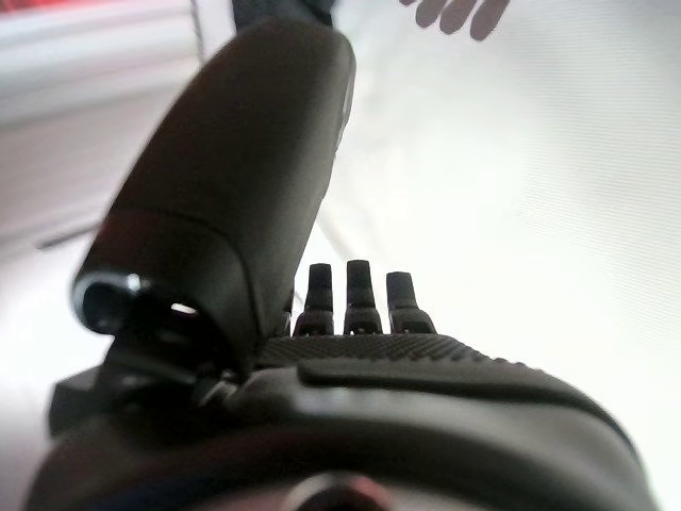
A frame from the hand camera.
**depth from camera for point [325, 251]
I need it in cm. Roughly is fine. Leave out the unit.**
68

**Say how far point [317, 252] is from point [325, 251]. I need it in cm. Roughly is fine. Leave out the unit.**
4

**Need to know if point [495, 342] is further from the camera than point [317, 252]. Return a boolean.**
false

**How distant is point [356, 36] from point [495, 342]? I need it in cm. Roughly is fine. Leave out the unit.**
41

